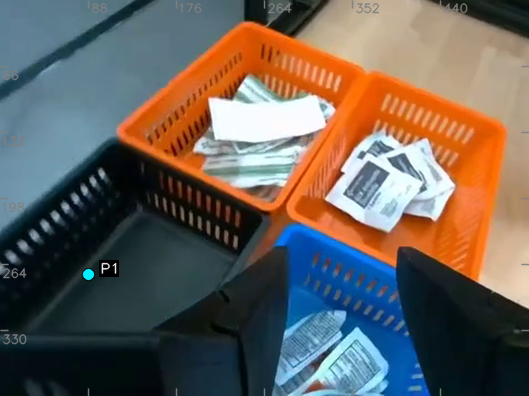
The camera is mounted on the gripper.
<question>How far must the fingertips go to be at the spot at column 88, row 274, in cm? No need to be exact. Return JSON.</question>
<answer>{"result_cm": 19}</answer>
